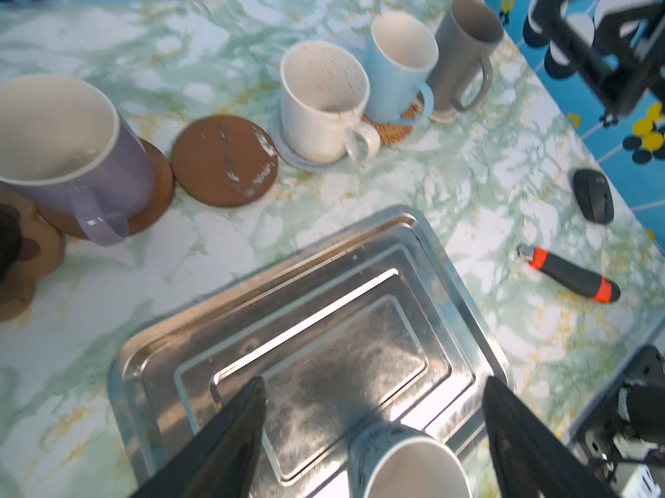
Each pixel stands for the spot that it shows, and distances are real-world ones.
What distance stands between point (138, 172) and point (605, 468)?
579 mm

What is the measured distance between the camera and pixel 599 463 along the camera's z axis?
30.1 cm

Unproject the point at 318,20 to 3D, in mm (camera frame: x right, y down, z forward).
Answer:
(-21, -339, 429)

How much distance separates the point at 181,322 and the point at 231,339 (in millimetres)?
46

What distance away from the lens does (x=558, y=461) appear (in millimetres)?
57

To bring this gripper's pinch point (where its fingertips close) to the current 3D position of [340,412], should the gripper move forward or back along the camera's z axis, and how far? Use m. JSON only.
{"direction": "forward", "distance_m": 0.196}

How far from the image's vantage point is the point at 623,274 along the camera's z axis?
39.1 cm

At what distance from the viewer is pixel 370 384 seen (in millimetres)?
302

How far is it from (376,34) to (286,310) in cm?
31.0

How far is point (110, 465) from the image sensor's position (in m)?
0.26

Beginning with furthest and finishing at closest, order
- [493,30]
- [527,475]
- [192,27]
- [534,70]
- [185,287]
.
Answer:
[534,70]
[192,27]
[493,30]
[185,287]
[527,475]

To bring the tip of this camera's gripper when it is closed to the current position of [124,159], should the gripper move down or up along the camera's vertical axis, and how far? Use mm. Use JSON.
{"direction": "up", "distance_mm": 113}

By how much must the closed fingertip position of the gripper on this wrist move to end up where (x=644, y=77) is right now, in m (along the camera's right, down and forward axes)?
(0.164, -0.136, 0.033)

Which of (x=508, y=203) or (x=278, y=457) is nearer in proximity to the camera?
(x=278, y=457)

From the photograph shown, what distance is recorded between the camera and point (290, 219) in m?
0.34

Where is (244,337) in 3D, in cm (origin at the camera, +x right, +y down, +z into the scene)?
(-8.3, 8.1, 29.8)

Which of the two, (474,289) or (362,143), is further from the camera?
(362,143)

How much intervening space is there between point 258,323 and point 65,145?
228mm

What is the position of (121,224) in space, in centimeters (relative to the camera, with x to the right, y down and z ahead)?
(-18.2, -2.1, 27.4)

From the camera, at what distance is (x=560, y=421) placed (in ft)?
1.04

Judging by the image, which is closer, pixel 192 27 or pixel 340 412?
pixel 340 412

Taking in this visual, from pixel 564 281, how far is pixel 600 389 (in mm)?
139

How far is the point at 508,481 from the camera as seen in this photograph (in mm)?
76

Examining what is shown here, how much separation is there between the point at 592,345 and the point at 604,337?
29 millimetres

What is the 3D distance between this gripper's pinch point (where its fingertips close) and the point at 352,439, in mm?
231

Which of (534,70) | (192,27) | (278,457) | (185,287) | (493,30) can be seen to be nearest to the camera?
(278,457)

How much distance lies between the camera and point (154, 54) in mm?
367
